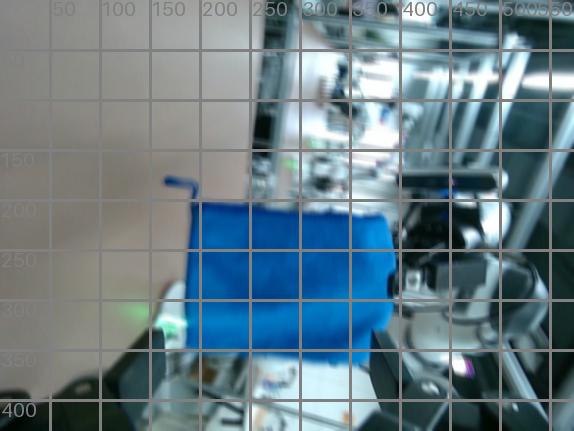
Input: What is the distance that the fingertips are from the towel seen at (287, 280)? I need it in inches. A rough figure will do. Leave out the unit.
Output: 6
